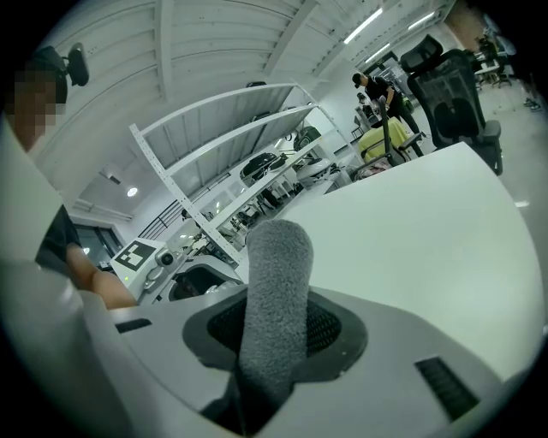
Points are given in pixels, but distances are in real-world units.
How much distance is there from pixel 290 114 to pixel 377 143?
3.079 feet

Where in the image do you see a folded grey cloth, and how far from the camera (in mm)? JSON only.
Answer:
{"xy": [274, 304], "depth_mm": 60}

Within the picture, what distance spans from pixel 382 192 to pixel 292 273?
336mm

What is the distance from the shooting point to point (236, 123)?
1380mm

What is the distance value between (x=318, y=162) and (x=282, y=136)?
2.719ft

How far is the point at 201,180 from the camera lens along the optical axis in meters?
1.10

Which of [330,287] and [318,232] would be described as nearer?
[330,287]

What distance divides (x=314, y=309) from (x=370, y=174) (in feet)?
4.00

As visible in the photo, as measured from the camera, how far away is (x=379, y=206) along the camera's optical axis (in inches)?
9.58

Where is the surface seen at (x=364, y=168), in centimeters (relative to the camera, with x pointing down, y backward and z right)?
(-40.7, -87.5, 69.8)

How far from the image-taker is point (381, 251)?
168 mm

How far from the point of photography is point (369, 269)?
0.16 meters

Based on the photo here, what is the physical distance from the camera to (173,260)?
161 millimetres

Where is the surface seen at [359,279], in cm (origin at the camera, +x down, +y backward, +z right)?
(8.8, -16.4, 12.3)

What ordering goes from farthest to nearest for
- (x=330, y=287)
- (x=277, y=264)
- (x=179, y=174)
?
(x=179, y=174), (x=330, y=287), (x=277, y=264)

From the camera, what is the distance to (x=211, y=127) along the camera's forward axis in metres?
1.10

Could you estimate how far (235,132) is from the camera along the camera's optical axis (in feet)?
2.72

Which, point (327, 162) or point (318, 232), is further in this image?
point (327, 162)
